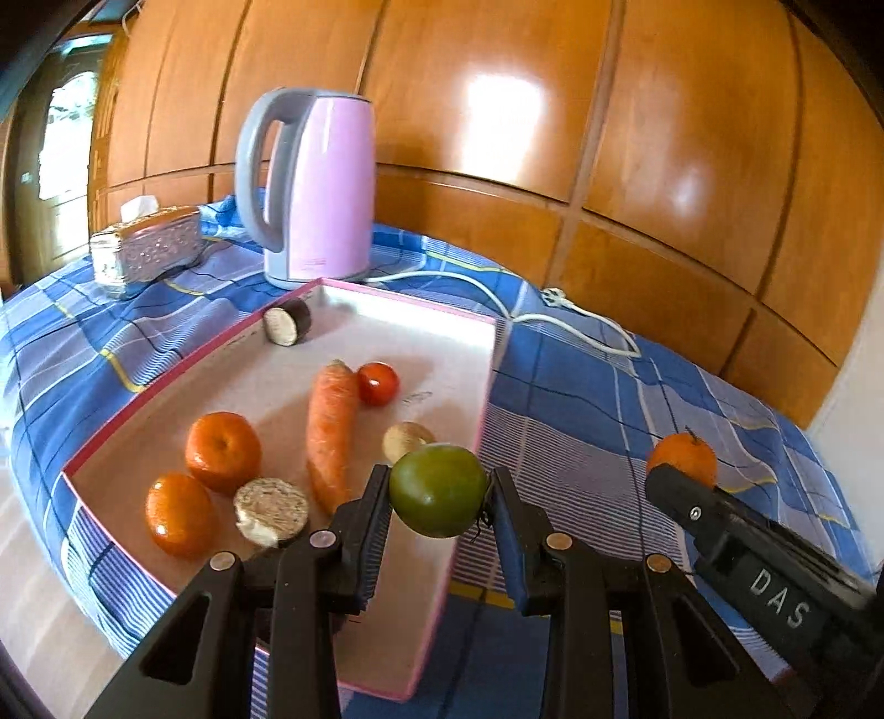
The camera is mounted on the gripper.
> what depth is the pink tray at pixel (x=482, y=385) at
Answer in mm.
224 millimetres
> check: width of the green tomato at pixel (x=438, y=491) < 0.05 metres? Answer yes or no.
yes
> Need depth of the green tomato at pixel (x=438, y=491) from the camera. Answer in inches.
3.9 inches
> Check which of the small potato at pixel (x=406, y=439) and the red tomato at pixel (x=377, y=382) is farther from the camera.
the red tomato
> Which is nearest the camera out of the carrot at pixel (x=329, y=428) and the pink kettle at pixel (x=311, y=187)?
the carrot
